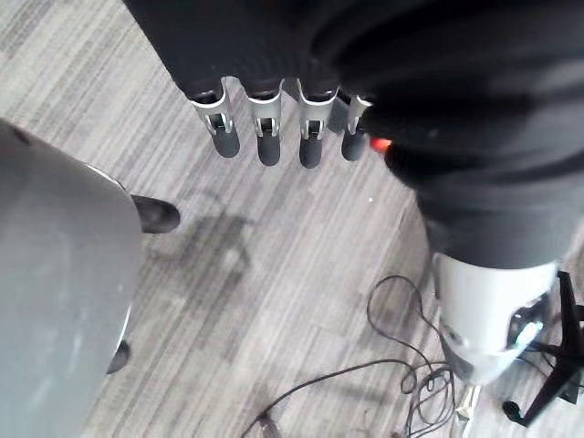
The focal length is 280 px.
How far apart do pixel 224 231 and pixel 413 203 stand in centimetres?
51.9

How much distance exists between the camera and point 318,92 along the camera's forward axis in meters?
0.123

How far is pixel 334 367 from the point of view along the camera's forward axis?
0.696 metres

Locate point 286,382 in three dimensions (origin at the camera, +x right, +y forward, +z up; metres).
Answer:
(-0.033, 0.653, -0.367)

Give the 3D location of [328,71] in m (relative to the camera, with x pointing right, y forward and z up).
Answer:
(0.008, 0.078, 0.044)

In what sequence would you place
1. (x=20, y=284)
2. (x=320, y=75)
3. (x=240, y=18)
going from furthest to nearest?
(x=20, y=284), (x=320, y=75), (x=240, y=18)

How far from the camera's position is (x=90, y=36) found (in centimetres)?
51.1

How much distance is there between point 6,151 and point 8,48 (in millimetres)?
585

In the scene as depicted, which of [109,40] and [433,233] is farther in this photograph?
[109,40]

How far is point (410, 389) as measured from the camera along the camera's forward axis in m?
0.781

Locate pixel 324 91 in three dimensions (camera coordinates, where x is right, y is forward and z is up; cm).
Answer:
(1.0, 12.3, 5.9)

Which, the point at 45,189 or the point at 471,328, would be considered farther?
the point at 45,189

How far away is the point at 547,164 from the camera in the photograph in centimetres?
5.7

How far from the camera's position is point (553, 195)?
60mm

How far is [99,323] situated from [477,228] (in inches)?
7.19

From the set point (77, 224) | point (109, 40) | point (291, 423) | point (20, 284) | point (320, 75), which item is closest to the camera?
point (320, 75)

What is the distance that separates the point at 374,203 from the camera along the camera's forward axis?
0.735 m

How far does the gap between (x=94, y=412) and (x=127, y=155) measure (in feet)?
1.612

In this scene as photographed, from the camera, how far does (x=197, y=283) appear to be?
0.588 meters

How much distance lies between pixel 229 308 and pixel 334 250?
0.283m

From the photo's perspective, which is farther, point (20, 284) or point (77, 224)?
point (77, 224)

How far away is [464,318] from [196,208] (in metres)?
0.570

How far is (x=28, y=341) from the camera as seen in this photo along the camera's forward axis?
11.8cm
